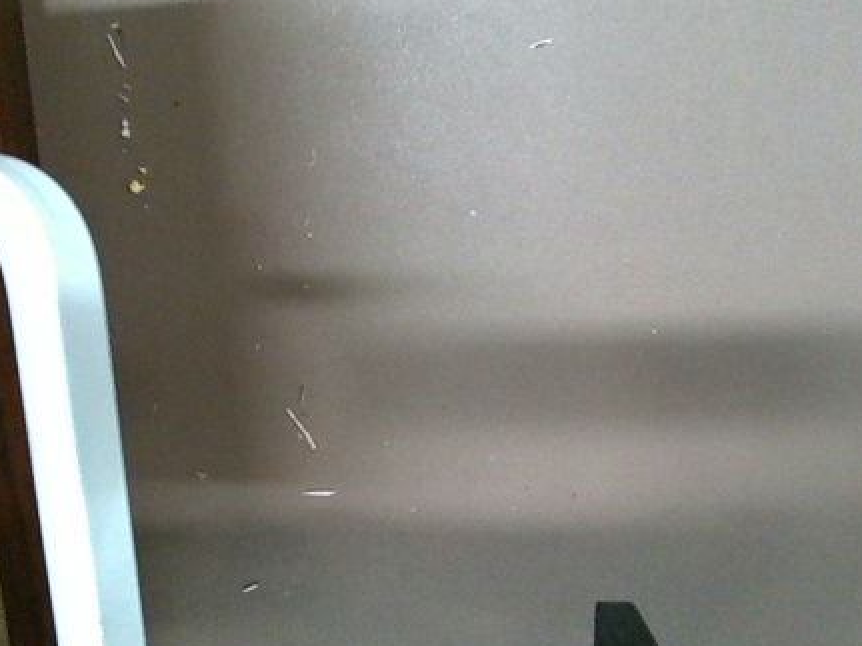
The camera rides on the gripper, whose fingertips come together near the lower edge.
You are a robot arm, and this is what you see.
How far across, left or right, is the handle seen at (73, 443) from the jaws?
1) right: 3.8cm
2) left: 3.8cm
2
